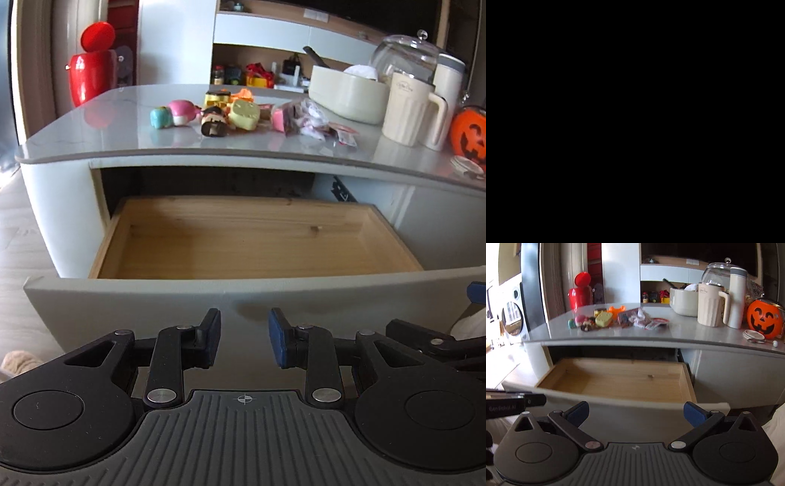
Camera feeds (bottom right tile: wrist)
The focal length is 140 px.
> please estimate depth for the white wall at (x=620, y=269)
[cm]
145.4 centimeters
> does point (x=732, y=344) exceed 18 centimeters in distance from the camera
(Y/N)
Y
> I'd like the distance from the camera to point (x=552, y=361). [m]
0.426 meters
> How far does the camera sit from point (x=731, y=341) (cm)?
31.5 centimeters
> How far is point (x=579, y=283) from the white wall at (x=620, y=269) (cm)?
50.2 centimeters
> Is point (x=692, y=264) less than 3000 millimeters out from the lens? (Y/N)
Y
